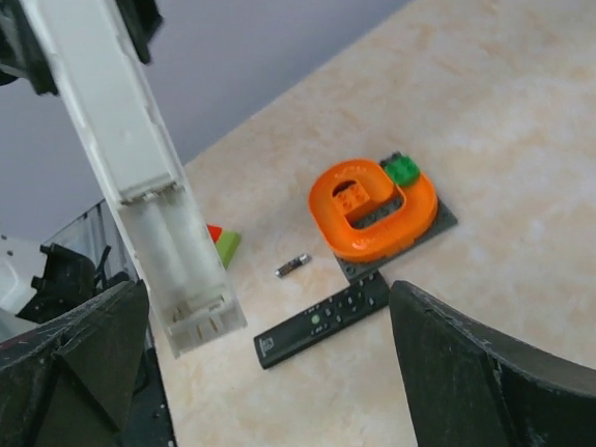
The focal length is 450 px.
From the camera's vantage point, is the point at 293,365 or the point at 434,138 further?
the point at 434,138

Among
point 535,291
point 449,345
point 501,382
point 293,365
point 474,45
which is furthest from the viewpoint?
point 474,45

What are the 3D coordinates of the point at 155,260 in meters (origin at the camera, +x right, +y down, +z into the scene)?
(-0.050, 0.013, 0.154)

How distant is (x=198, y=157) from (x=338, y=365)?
0.45 metres

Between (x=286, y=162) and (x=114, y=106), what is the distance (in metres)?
0.50

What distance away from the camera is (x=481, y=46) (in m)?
0.61

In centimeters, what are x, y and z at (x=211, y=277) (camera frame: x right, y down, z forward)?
(-3.1, 1.9, 15.8)

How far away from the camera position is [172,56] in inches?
27.34

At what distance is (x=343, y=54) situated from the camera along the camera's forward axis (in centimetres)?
73.8

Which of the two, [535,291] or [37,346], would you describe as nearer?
[37,346]

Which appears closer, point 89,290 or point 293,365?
point 293,365

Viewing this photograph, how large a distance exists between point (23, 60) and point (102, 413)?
0.391 ft

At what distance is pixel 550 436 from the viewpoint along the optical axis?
6.4 centimetres

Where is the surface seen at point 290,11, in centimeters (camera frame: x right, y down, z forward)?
(-1.3, -34.2, 72.9)

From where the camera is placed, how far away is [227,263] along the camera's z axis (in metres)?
0.57

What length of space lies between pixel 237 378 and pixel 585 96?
0.48 meters

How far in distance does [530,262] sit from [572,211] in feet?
0.22

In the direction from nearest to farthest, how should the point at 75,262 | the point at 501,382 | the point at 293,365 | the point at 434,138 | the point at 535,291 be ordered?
the point at 501,382, the point at 535,291, the point at 293,365, the point at 75,262, the point at 434,138

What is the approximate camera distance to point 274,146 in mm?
675

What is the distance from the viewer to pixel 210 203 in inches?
26.02

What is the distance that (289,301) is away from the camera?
0.50 m

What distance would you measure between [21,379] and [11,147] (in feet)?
2.42

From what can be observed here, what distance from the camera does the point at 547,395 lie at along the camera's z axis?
0.214 feet
